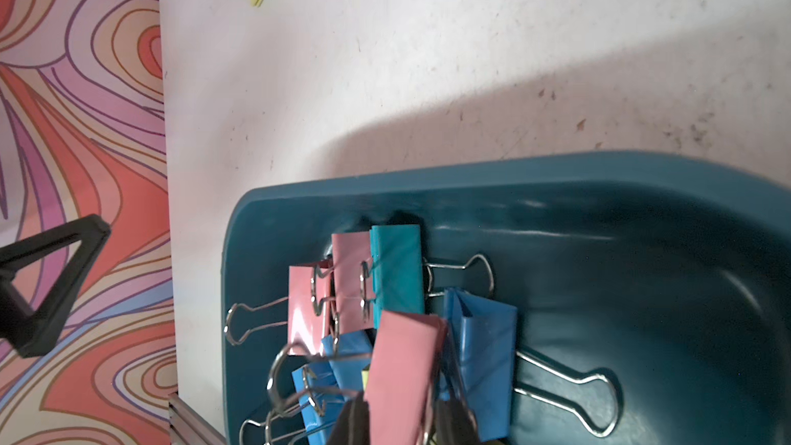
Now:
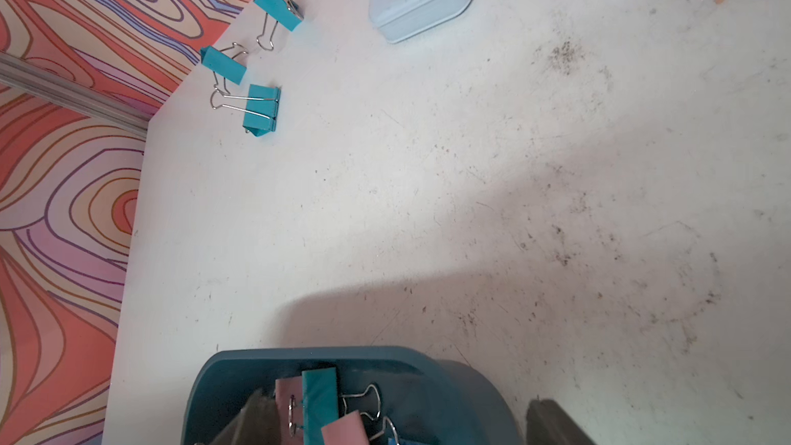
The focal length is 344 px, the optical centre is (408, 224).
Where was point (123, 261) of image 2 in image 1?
[160, 109]
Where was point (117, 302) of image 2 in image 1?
[162, 154]
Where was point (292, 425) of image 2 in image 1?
[357, 292]
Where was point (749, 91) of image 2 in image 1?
out of view
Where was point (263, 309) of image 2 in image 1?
[309, 148]
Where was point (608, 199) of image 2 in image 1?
out of view
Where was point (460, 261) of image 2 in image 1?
[685, 17]
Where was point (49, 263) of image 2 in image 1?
[85, 108]
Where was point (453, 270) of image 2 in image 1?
[660, 41]
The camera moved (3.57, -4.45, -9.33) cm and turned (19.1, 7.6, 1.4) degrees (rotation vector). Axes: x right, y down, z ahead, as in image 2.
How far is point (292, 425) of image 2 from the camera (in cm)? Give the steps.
In image 1: (357, 292)
Lens distortion: small, but non-square pixels can throw off triangulation
Depth ~ 24.8 cm
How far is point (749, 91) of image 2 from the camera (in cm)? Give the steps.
In image 1: out of view, so can't triangulate
Depth ~ 15.6 cm
